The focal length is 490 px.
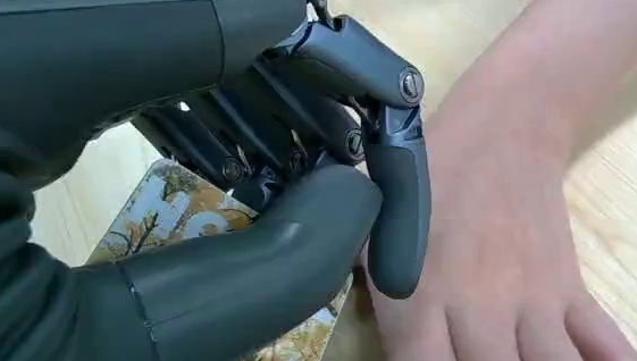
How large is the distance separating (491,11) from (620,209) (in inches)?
6.36

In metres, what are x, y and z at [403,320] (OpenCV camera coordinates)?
(0.025, 0.041, 0.140)

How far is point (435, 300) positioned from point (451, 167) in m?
0.048

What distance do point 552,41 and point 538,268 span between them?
0.314 feet

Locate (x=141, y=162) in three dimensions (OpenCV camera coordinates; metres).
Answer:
(-0.078, -0.008, 0.229)

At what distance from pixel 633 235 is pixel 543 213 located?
0.048 m

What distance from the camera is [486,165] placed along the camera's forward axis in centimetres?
16.4

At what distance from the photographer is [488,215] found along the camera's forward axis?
15.4 cm

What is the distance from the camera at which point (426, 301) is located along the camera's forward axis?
141mm

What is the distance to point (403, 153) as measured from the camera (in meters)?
0.129

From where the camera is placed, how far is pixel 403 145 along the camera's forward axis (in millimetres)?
129

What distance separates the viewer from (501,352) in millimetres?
129

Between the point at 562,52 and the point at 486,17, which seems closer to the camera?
the point at 562,52

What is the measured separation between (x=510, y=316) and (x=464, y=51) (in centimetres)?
17.4

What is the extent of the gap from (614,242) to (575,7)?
0.098 m

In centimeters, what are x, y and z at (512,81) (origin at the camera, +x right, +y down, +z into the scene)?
(7.5, -3.8, 18.0)

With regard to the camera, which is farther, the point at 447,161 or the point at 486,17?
the point at 486,17

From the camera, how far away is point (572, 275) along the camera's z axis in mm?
146

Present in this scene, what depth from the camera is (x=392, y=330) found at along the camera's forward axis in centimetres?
14.1

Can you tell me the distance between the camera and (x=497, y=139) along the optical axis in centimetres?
16.9
